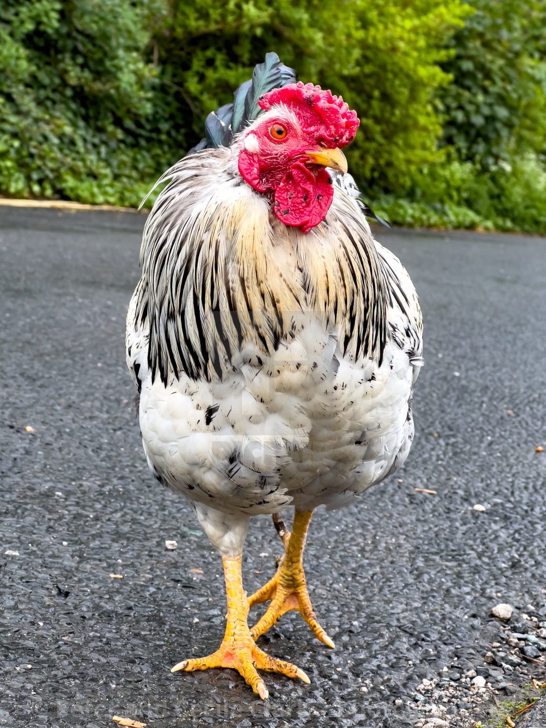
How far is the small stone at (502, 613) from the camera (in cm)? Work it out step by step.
Endpoints: (490, 612), (513, 612)
Real size ≈ 8.4 cm
Apparent size = 513 - 490 = 23 px
Focal length ≈ 810 px
Depth = focal length · real size / apparent size = 810 · 8.4 / 23 = 295.8 cm
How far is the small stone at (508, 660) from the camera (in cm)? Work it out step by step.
Endpoints: (495, 655), (521, 664)
Real size ≈ 9.4 cm
Apparent size = √((521 - 495)² + (664 - 655)²) = 28 px
Depth = focal length · real size / apparent size = 810 · 9.4 / 28 = 271.9 cm
